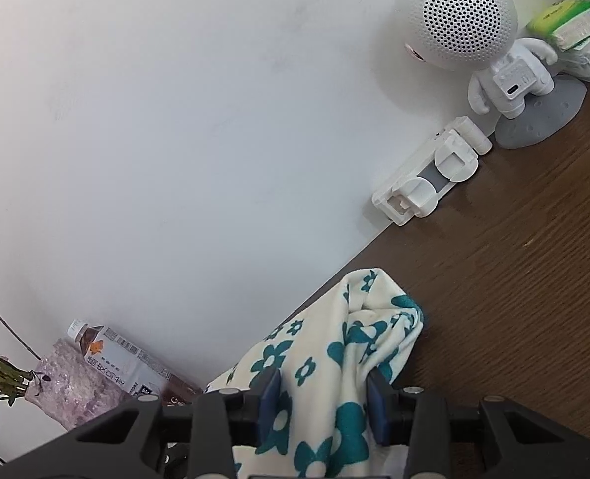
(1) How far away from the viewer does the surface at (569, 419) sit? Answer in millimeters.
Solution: 84 mm
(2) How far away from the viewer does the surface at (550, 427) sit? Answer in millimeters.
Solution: 60 mm
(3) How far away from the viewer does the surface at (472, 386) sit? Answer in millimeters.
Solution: 133 mm
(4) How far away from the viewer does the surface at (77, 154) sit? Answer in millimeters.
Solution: 357 mm
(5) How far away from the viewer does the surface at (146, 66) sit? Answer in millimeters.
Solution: 300 mm
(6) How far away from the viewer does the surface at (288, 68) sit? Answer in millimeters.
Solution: 284 mm
